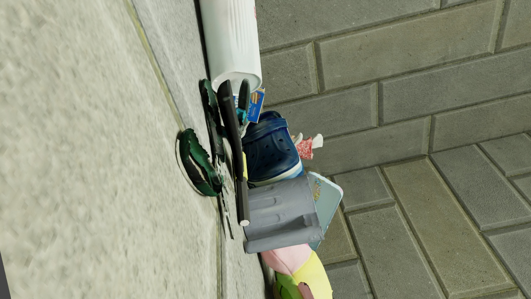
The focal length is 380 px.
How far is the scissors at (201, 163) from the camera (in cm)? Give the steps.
Edge pixels: (203, 79), (233, 239)
Actual size parallel to the image plane ≈ 16.5 cm
Apparent size = √((233 − 203)² + (239 − 79)²) = 163 px
Distance = focal length × actual size / apparent size = 380 × 16.5 / 163 = 38.5 cm
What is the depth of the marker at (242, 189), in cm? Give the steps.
Edge pixels: (242, 152), (246, 225)
Actual size parallel to the image plane ≈ 10.4 cm
Apparent size = √((246 − 242)² + (225 − 152)²) = 73 px
Distance = focal length × actual size / apparent size = 380 × 10.4 / 73 = 54.1 cm
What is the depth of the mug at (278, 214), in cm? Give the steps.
Edge pixels: (243, 228), (316, 209)
Actual size parallel to the image plane ≈ 10.7 cm
Apparent size = √((316 − 243)² + (228 − 209)²) = 75 px
Distance = focal length × actual size / apparent size = 380 × 10.7 / 75 = 54.2 cm
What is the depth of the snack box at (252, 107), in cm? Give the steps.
Edge pixels: (257, 88), (257, 122)
Actual size parallel to the image plane ≈ 6.3 cm
Apparent size = 122 − 88 = 34 px
Distance = focal length × actual size / apparent size = 380 × 6.3 / 34 = 70.4 cm
